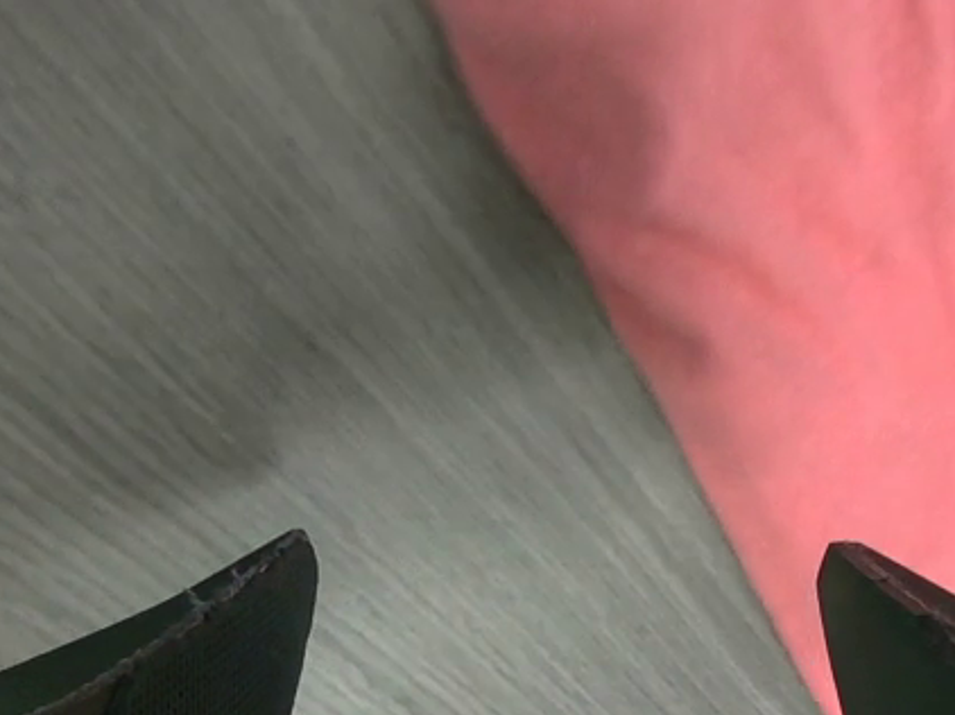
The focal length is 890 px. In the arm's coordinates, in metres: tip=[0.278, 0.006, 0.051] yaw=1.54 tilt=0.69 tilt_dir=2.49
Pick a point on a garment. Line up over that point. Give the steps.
Garment: pixel (906, 182)
Going straight down, the gripper lands at: (486, 480)
Offset right in the picture: about 0.105 m
Offset up in the picture: about 0.059 m
Picture right, in the arm's axes = (cos(yaw), sin(yaw)) = (cos(1.54), sin(1.54)) = (0.031, 1.000)
Picture up, in the arm's axes = (-sin(yaw), cos(yaw)) = (-1.000, 0.031)
Move = offset right * picture right + offset up * picture up = 0.105 * (0.031, 1.000) + 0.059 * (-1.000, 0.031) = (-0.056, 0.107) m
Target = tip + move = (0.278, 0.006) + (-0.056, 0.107) = (0.222, 0.113) m
Length of the move = sqrt((-0.056)^2 + 0.107^2) = 0.121 m
Lined up to begin with (within 0.02 m)? 0.121 >= 0.02, so no
